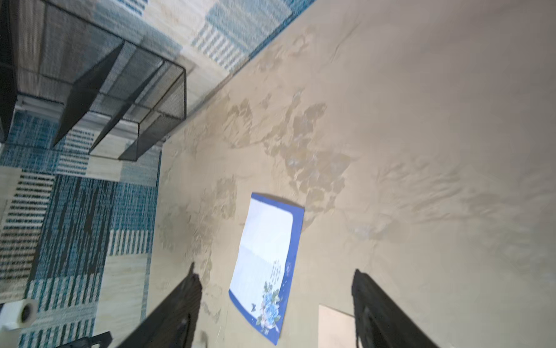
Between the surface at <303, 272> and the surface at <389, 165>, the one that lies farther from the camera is the surface at <303, 272>.
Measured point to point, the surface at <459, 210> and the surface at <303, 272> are 0.180m apart.
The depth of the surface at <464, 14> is 0.200m.
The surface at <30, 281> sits 0.512m from the camera.
